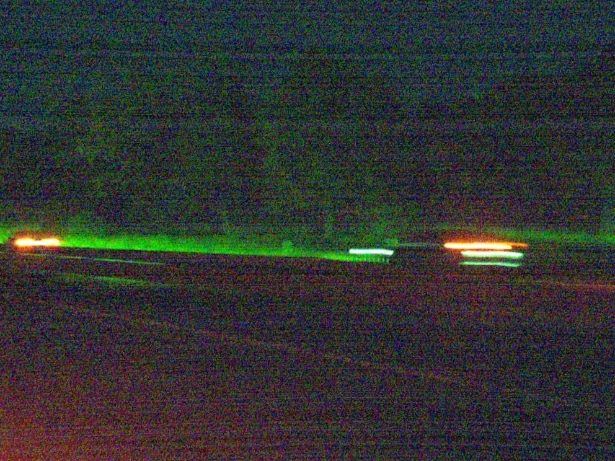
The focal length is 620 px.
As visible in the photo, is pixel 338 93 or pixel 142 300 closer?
pixel 142 300

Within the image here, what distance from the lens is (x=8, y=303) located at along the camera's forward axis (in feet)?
39.7

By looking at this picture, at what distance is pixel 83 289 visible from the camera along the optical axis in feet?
45.9

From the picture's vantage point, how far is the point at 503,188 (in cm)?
4610

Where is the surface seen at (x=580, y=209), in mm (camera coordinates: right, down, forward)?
(20774, -1550, 45145)

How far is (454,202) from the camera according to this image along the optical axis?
5127 cm

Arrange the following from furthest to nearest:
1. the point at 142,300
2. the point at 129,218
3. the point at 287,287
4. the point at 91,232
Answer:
the point at 129,218 → the point at 91,232 → the point at 142,300 → the point at 287,287

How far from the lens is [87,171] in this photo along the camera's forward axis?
265 ft

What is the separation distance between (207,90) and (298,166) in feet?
69.8

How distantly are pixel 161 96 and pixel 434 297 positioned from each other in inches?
2648

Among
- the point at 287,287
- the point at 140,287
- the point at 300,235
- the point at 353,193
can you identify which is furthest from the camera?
the point at 300,235

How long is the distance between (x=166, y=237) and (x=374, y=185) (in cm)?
1958

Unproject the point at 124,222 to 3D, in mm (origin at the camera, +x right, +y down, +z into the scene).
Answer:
(-20423, -933, 72476)

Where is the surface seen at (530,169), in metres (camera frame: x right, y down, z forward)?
(15.04, -3.97, 40.20)

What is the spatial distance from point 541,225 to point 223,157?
2518 cm

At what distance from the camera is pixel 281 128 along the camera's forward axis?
141ft

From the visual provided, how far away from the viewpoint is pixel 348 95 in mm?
42946

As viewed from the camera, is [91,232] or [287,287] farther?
[91,232]

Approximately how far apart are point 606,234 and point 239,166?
2789 cm

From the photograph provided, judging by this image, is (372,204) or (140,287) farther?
(372,204)

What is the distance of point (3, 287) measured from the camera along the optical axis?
14815 mm

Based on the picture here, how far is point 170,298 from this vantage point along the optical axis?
11.6 m

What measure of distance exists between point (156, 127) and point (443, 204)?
31.8 metres
